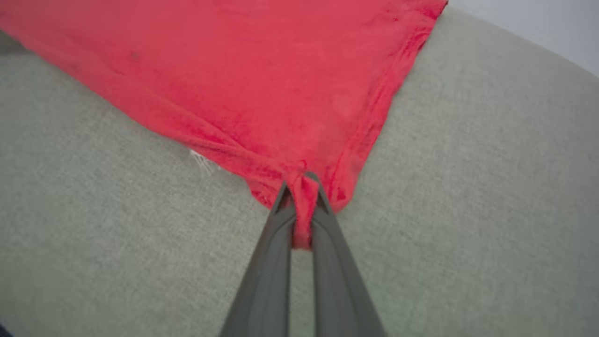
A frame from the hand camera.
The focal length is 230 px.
### what is distance of the surface at (477, 143) to the camera
Give it in mm.
174 mm

### Camera-to-surface at (85, 208) range, in mm?
136 mm

### For this image, determine the depth of the surface at (436, 162). Give it in mm.
162 mm

